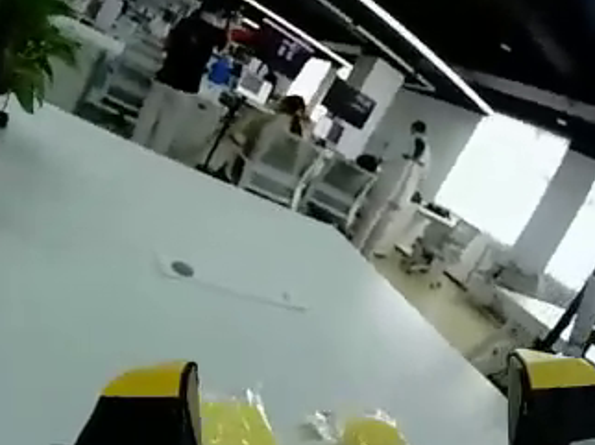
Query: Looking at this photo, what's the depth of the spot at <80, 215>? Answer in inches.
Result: 23.4
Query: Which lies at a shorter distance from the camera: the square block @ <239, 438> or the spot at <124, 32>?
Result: square block @ <239, 438>
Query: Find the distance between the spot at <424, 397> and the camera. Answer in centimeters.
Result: 63.9
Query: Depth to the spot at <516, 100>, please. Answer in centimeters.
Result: 484.7
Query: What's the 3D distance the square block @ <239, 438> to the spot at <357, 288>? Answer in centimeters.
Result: 71.2
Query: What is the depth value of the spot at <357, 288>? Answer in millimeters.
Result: 1011
